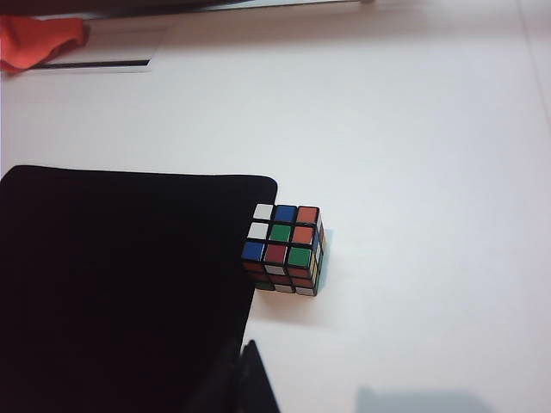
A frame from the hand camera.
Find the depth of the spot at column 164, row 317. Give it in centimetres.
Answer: 35.6 centimeters
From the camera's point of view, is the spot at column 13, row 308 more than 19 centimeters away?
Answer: yes
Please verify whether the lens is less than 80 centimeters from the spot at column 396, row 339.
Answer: yes
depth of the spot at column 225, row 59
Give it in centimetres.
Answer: 57.3 centimeters
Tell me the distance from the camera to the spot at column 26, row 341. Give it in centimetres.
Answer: 36.7 centimeters
